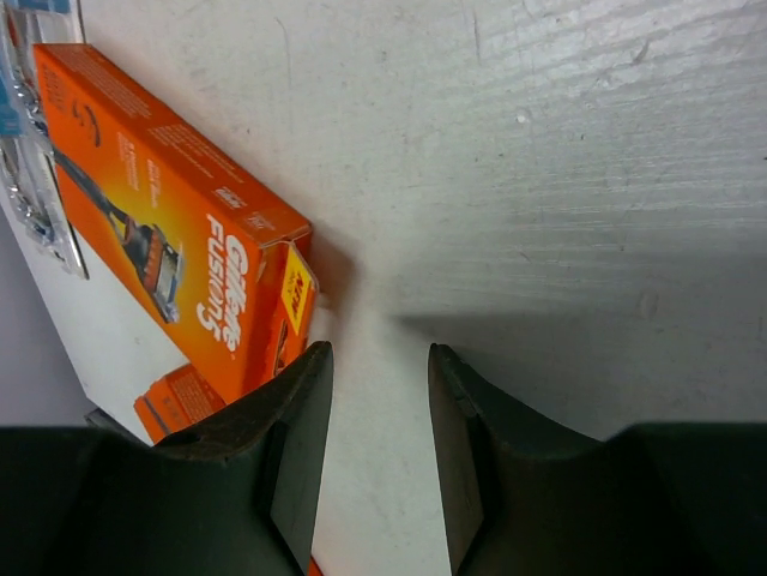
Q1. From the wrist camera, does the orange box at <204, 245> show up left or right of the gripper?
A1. left

